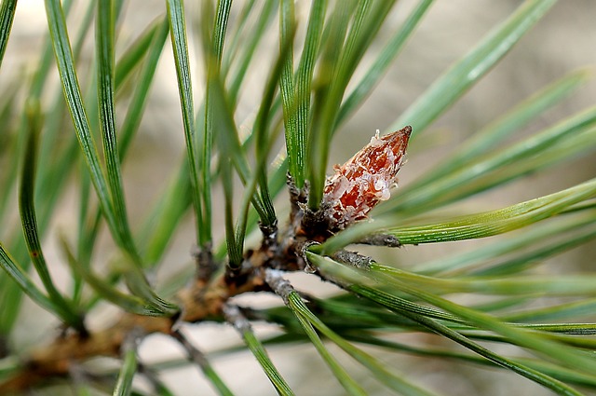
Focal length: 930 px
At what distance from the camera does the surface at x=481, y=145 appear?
Estimated at 96 mm.
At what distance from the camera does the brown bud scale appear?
Estimated at 75 mm.
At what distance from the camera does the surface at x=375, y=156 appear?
Estimated at 75 mm.
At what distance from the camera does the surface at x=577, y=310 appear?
Estimated at 80 mm.
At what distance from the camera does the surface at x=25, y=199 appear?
Estimated at 69 mm.
